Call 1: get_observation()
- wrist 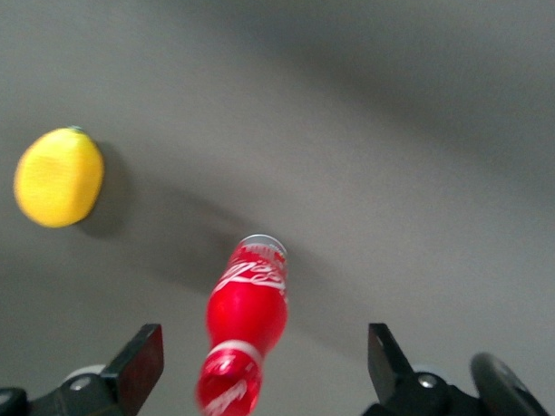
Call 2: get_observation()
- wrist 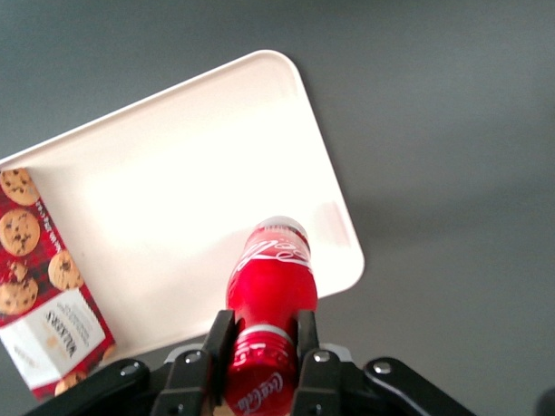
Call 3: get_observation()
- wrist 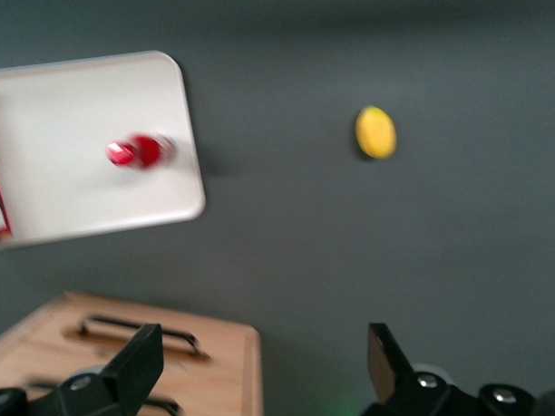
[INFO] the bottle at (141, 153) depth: 42.8 centimetres
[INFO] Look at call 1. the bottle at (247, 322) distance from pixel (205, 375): 3.5 centimetres
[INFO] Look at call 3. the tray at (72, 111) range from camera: 55.6 centimetres
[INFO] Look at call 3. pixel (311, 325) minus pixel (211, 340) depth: 10.1 centimetres
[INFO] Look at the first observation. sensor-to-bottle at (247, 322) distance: 17.2 centimetres
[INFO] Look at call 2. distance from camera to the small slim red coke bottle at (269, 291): 15.4 centimetres
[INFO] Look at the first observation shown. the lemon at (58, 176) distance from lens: 26.1 centimetres
